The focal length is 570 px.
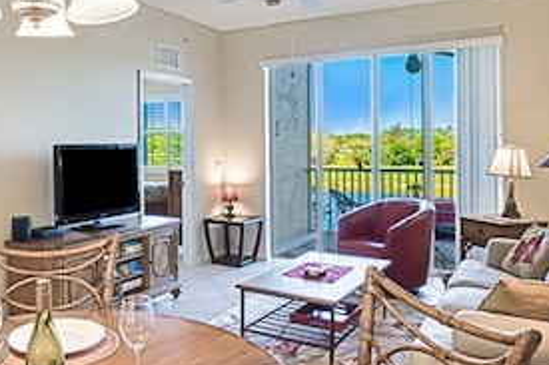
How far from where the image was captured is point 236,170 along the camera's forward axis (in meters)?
6.74

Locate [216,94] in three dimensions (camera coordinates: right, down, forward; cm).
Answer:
(-72, -105, 669)

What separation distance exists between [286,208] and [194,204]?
1219mm

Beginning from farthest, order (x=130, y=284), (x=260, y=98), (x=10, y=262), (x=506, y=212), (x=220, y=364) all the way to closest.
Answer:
1. (x=260, y=98)
2. (x=506, y=212)
3. (x=130, y=284)
4. (x=10, y=262)
5. (x=220, y=364)

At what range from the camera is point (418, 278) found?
528 cm

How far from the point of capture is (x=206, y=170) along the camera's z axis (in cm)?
651

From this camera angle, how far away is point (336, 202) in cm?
684

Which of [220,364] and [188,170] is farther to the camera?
[188,170]

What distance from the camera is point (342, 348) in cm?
394

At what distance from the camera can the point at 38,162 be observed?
4.00 meters

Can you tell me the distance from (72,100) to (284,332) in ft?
7.86

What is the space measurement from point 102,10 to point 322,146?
541 centimetres

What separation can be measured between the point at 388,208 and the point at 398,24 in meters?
1.84

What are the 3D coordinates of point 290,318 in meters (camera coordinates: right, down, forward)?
(0.07, 0.92, 4.07)

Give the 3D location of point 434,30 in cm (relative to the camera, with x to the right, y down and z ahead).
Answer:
(147, -149, 587)

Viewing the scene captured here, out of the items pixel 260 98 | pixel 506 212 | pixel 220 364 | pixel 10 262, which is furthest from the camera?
pixel 260 98

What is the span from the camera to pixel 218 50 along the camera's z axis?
6.71m

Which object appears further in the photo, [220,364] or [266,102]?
[266,102]

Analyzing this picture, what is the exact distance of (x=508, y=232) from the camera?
5.16m

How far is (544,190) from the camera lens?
5628 mm

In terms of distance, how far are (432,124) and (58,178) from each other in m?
3.96

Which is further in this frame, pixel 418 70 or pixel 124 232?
pixel 418 70

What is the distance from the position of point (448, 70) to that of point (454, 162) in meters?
0.93
